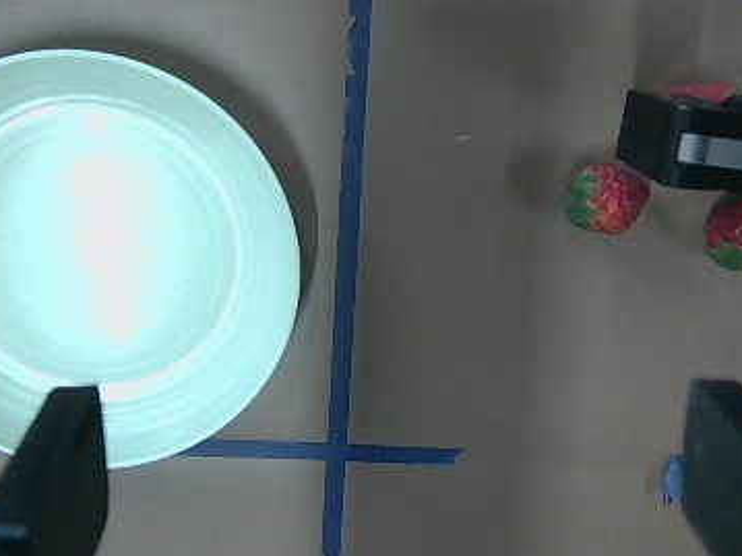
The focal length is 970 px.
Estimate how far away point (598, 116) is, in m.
0.439
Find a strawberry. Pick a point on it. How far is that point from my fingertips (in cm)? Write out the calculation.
Where the fingertips would meet: pixel (391, 410), depth ≈ 15.9 cm
Strawberry: pixel (606, 195), depth ≈ 42.0 cm
Forward = object depth − fingertip depth = 42.0 − 15.9 = 26.1 cm
Right of the fingertips ≈ 11.2 cm
Down from the fingertips ≈ -3.0 cm
Distance = √(forward² + right² + down²) = √(26.1² + 11.2² + (-3.0)²) = 28.6 cm
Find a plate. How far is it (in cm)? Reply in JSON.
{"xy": [73, 222], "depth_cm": 44.6}
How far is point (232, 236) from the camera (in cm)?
44.4
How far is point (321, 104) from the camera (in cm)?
43.7
